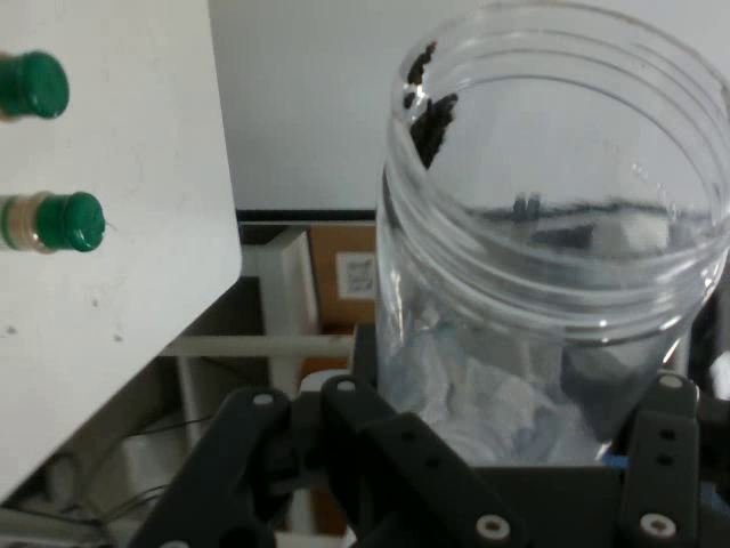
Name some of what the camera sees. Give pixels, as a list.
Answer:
- jar (548, 228)

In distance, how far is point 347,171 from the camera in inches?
44.32

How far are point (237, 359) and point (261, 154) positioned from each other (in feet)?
1.667

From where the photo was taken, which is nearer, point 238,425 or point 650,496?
point 650,496

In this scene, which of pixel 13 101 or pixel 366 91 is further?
pixel 366 91

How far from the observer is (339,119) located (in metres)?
1.088

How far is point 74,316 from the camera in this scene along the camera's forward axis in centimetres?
55.8

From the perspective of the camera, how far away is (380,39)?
3.362 feet

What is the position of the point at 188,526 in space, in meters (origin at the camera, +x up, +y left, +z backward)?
(-0.037, 0.026, -0.101)

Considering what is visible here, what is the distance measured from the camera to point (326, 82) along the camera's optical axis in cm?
106.5

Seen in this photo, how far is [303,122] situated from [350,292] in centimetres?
43.8

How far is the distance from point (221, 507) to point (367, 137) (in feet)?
3.348

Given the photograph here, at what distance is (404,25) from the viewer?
101.2cm

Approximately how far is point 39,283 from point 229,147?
25.83 inches

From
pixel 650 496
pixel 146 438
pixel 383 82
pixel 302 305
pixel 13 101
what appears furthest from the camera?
pixel 146 438

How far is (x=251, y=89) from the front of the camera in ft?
3.573

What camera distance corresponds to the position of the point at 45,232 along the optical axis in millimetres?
404

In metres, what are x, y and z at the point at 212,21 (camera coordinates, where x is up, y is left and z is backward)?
(0.379, 0.230, -1.045)
